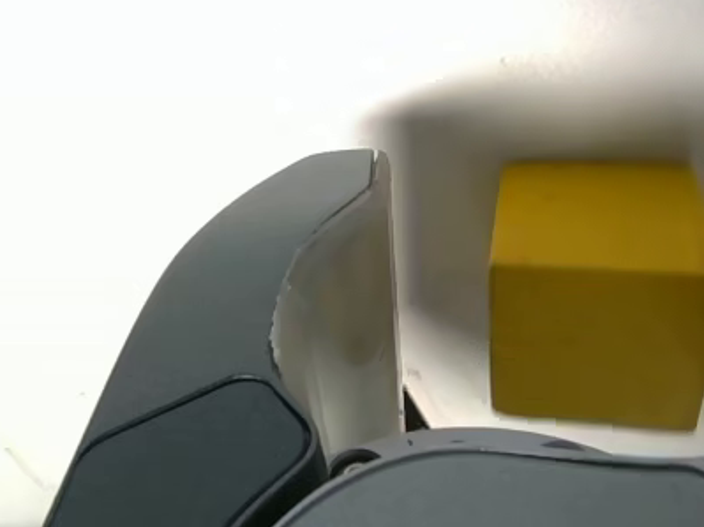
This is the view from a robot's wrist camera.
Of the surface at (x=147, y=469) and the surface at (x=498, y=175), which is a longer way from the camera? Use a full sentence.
Ranking the surface at (x=147, y=469) and the surface at (x=498, y=175) by depth, the farther comes out as the surface at (x=498, y=175).
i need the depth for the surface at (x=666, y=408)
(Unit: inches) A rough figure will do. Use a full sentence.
In camera coordinates, the surface at (x=666, y=408) has a depth of 5 inches.
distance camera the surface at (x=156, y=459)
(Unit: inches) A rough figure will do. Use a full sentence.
Relative to the camera, the surface at (x=156, y=459) sits at a depth of 3 inches.
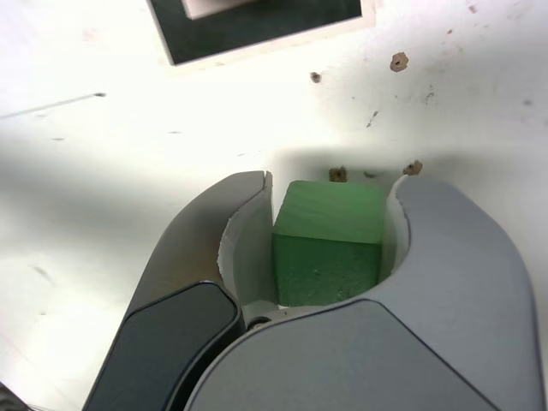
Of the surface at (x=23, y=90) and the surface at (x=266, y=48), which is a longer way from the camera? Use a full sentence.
Ranking the surface at (x=23, y=90) and the surface at (x=266, y=48) by depth, the farther comes out as the surface at (x=23, y=90).
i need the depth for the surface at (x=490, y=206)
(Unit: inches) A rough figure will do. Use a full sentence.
In camera coordinates, the surface at (x=490, y=206) has a depth of 7 inches.
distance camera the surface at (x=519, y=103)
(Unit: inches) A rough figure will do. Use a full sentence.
Relative to the camera, the surface at (x=519, y=103) sits at a depth of 6 inches.
